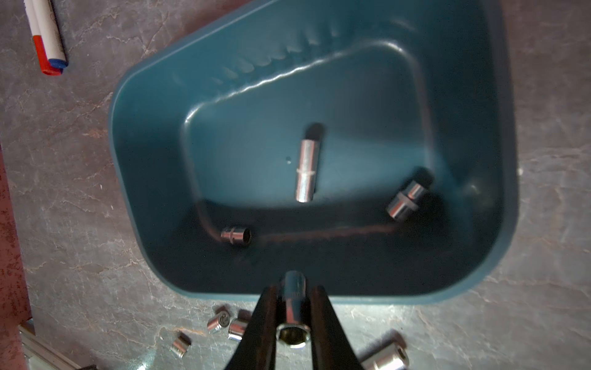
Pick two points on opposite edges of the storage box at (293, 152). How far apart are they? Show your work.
True span ≈ 24.8 cm
Edge pixels: (111, 152), (516, 152)
Span in the image = 516 − 111 = 405 px
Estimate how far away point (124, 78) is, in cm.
14.6
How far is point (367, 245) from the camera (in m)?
0.161
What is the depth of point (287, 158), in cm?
18.5
